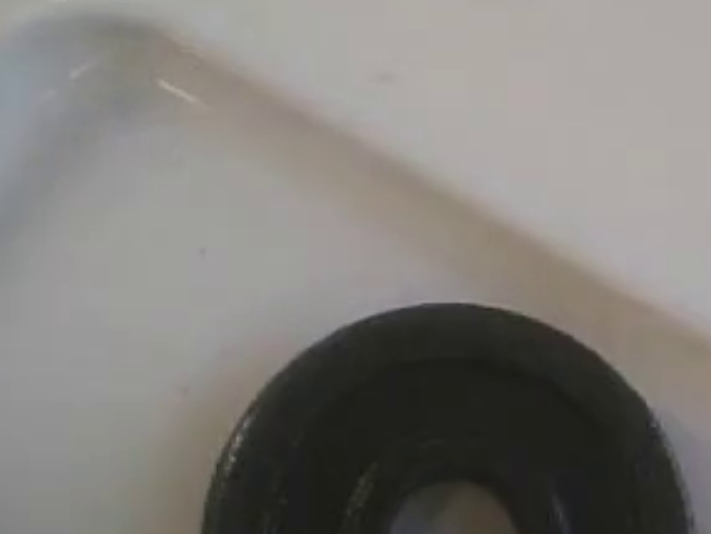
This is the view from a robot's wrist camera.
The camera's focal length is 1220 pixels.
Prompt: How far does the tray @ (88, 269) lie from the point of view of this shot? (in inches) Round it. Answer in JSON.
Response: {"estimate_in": 10}

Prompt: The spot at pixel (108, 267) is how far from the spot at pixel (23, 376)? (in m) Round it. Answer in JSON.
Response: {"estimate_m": 0.03}

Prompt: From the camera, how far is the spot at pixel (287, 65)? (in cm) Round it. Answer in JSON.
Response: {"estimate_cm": 28}

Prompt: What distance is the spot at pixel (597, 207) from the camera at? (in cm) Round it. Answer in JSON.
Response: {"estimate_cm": 27}

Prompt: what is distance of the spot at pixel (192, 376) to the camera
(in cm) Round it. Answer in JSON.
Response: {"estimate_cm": 25}

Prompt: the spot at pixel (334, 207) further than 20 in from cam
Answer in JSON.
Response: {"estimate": false}

